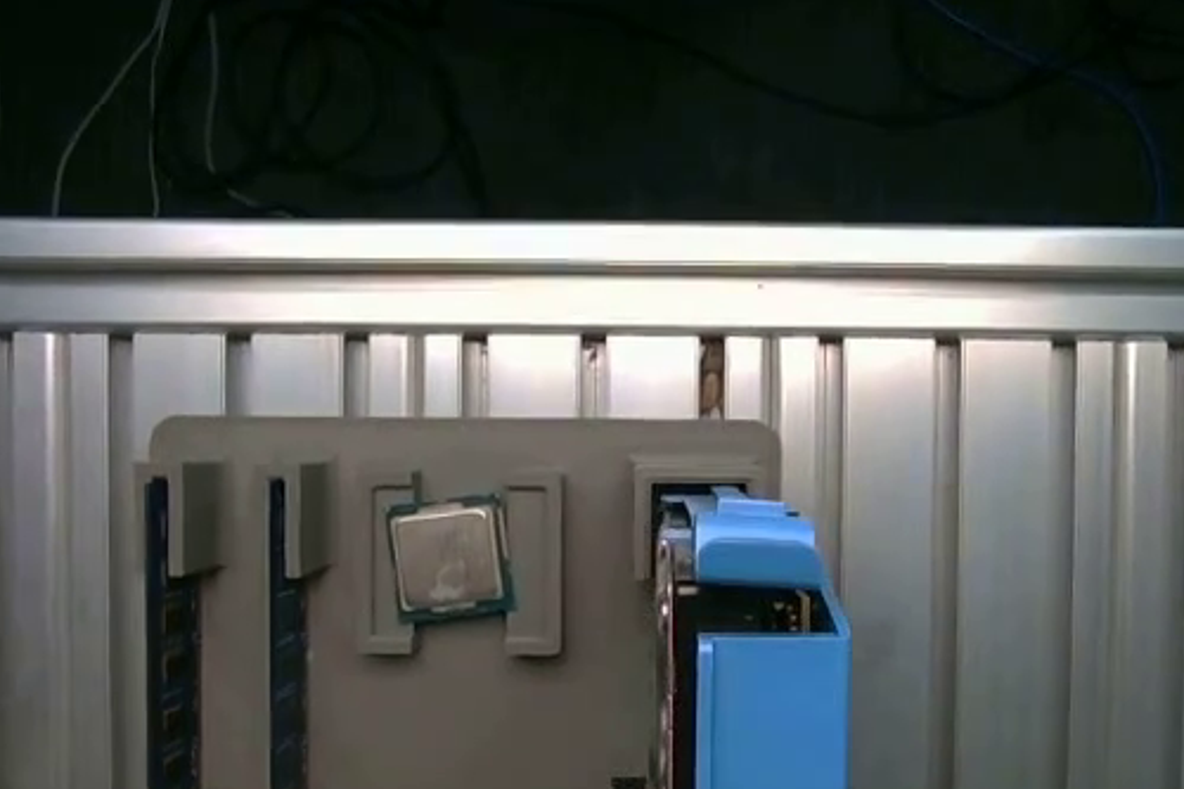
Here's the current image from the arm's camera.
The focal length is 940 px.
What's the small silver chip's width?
3.5 cm.
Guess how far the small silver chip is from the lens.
29.5 cm.
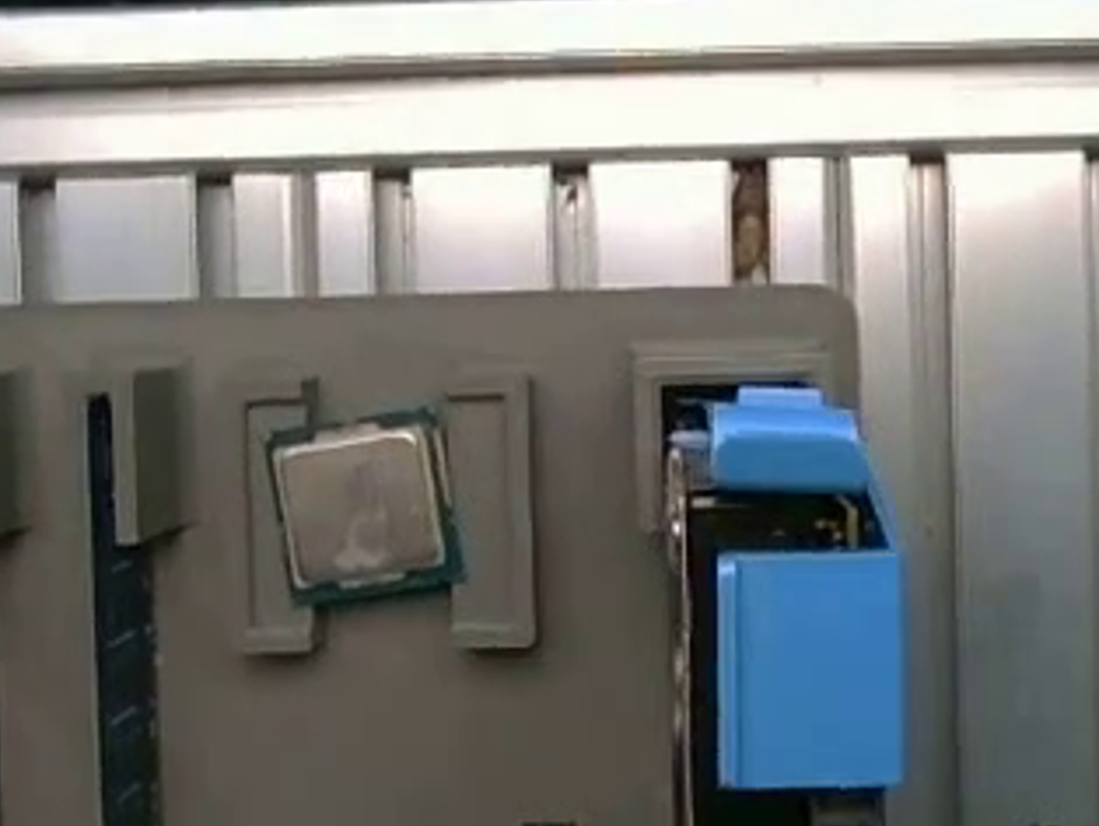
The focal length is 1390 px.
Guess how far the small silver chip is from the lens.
29.0 cm.
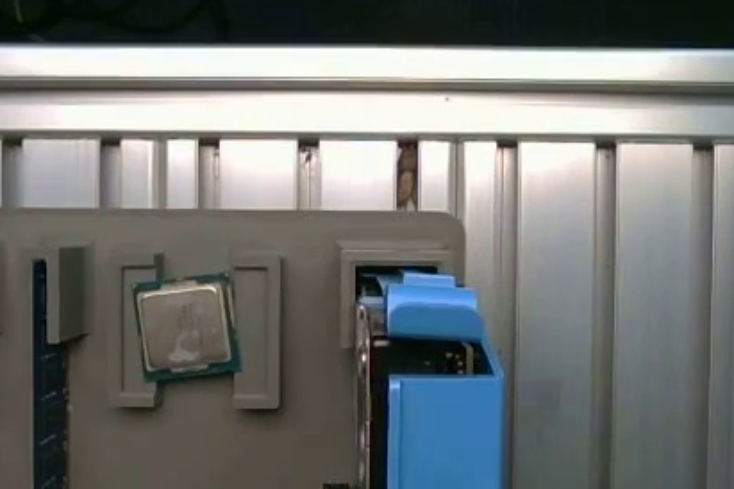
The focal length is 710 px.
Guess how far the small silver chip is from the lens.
26.4 cm.
